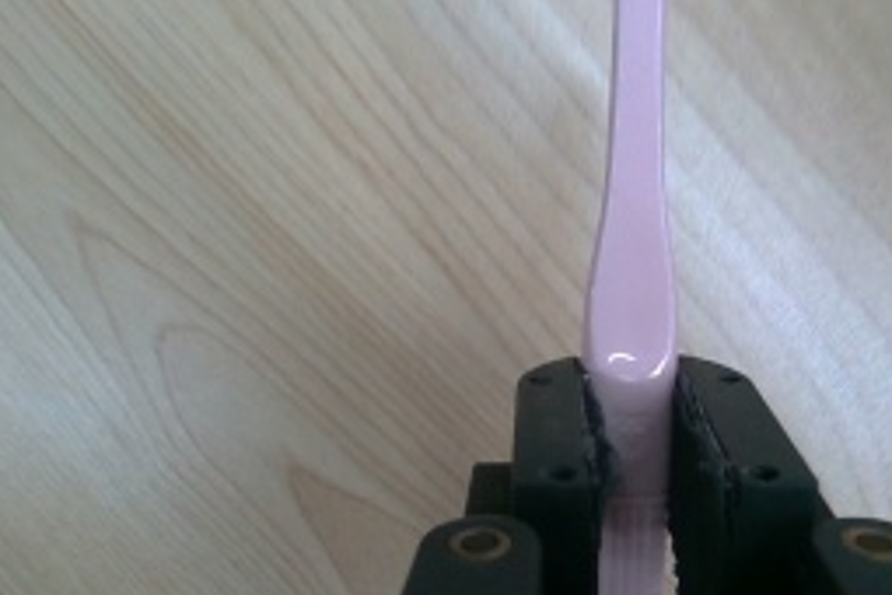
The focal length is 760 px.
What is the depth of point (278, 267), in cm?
16.9
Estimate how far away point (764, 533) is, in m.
0.075
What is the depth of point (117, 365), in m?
0.171
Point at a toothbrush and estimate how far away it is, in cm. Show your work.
Position in the image: (631, 292)
Opposite edges: (588, 375), (672, 380)
Size in pixels = √((672 - 588)² + (380 - 375)²) = 84 px
Actual size ≈ 1.0 cm
Depth = focal length · actual size / size in pixels = 760 · 1.0 / 84 = 9.0 cm
